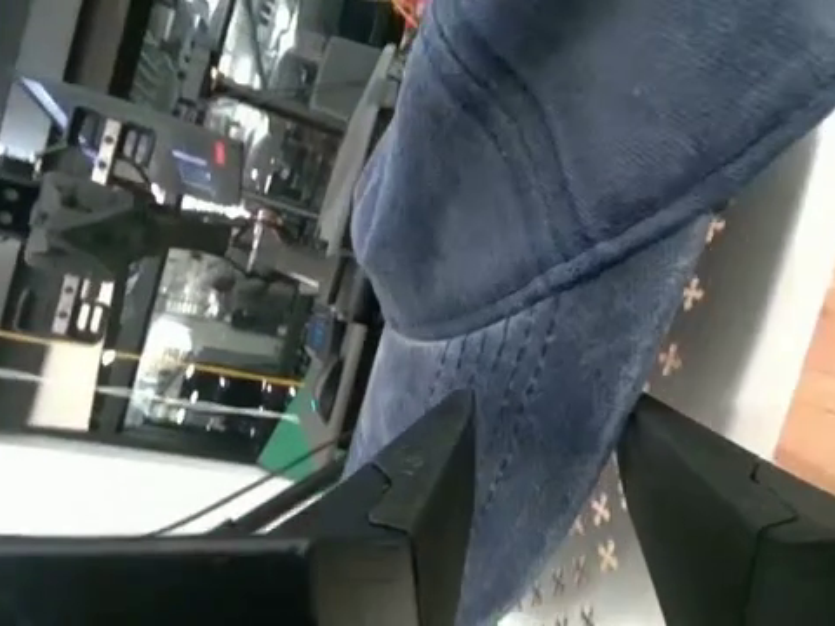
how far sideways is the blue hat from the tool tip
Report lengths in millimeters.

6 millimetres to the right

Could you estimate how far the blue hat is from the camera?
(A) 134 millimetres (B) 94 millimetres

B

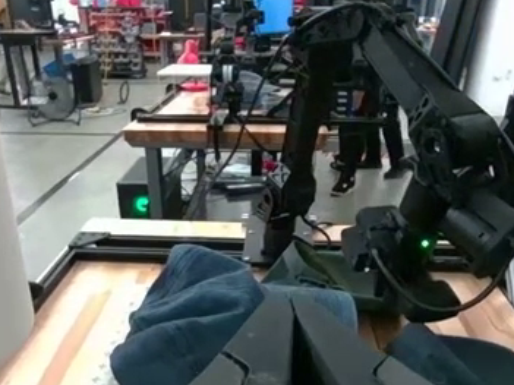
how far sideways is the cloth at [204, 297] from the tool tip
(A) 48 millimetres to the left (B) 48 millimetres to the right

A

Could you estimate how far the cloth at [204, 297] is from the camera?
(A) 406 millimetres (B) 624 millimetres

A

